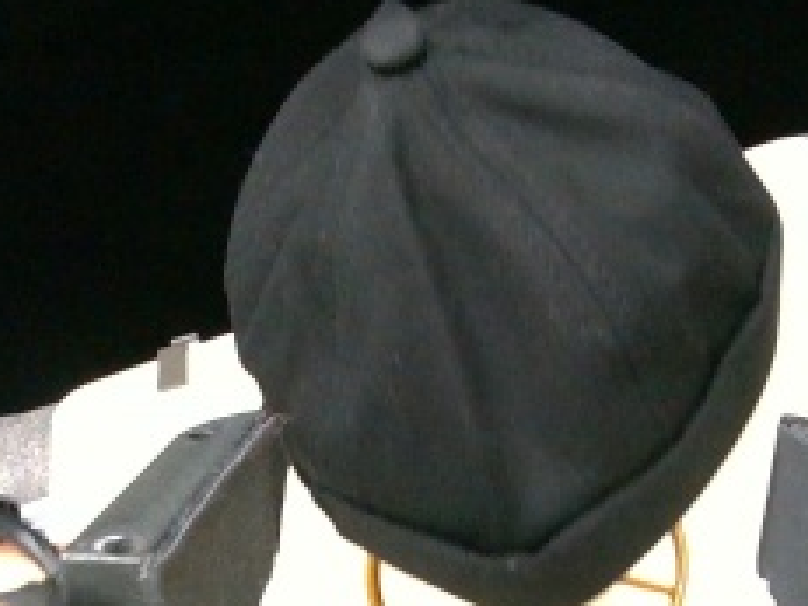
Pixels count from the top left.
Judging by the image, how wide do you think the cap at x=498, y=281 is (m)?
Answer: Just about 0.158 m.
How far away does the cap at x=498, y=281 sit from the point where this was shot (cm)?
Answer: 17.6 cm from the camera.
